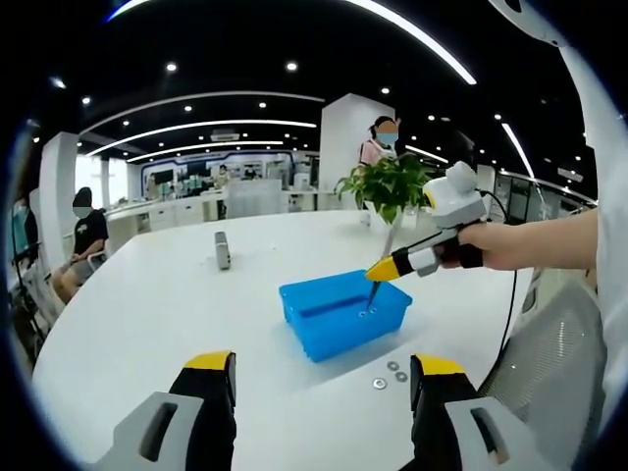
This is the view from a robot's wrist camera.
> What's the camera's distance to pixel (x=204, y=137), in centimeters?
395cm
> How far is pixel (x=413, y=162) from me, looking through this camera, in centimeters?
68cm
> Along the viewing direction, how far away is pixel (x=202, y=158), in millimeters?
4123mm
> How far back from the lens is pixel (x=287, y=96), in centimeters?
289cm
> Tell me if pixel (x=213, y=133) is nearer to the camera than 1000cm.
yes
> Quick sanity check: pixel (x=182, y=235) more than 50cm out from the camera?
yes
